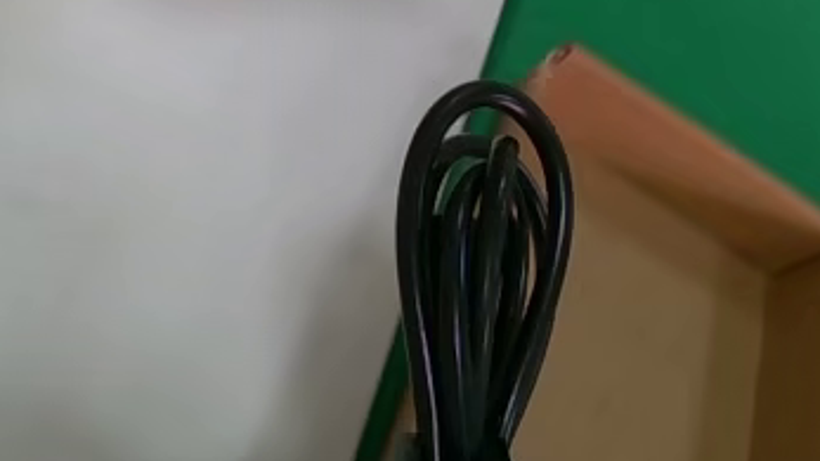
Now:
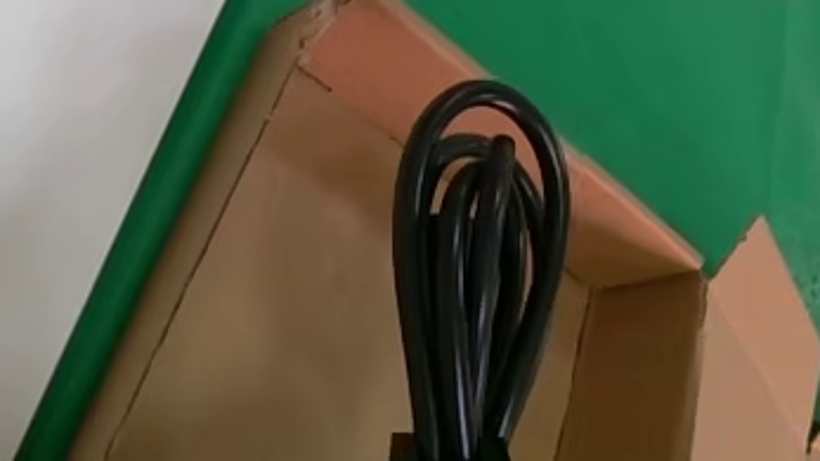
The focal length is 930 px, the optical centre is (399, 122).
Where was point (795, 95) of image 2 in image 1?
out of view
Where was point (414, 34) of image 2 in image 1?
[608, 77]
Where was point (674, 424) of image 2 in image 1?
out of view
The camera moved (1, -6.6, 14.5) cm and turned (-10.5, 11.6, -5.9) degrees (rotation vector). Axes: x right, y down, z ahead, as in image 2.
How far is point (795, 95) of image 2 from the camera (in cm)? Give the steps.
Same point in image 1: out of view, so can't triangulate
Estimated depth ≈ 53.4 cm
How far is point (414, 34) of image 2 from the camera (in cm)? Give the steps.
Same point in image 1: (608, 77)
Lens distortion: small
Without the rotation = (608, 77) rotated by (10.5, -11.6, 5.9) degrees = (431, -82)
Disparity in y = -82 - 34 = -116 px
Pixels from centre = -82 - 122 = -204 px
Depth = (focal length · move down - pixels from centre · move ahead) / disparity = (930 · (-6.6) - (-204) · 14.5) / (-116) = (-6138 - (-2958)) / (-116) = -3180 / (-116) = 27.4 cm
